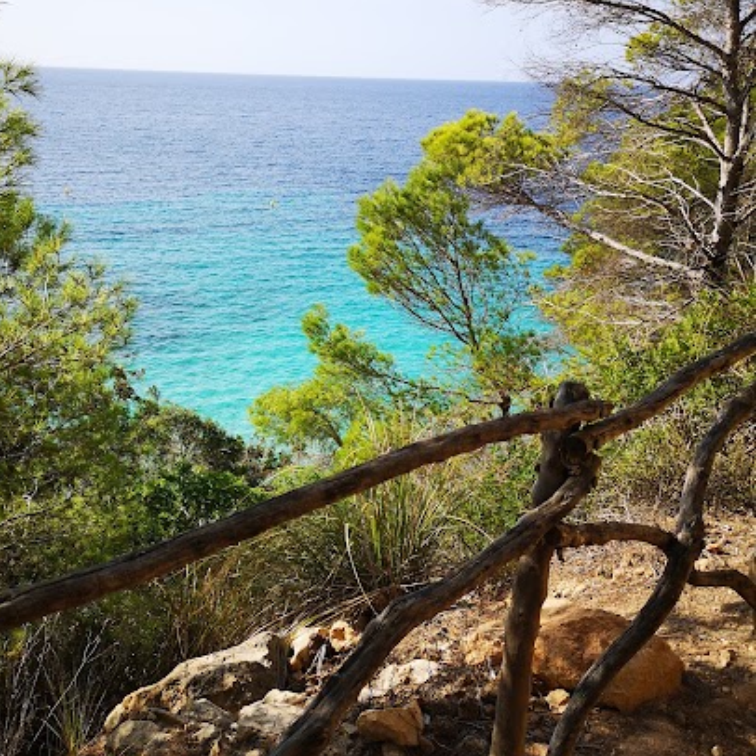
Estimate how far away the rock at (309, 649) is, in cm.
335.5
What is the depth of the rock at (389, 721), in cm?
237.3
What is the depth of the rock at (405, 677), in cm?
286.3
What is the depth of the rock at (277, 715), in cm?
267.4
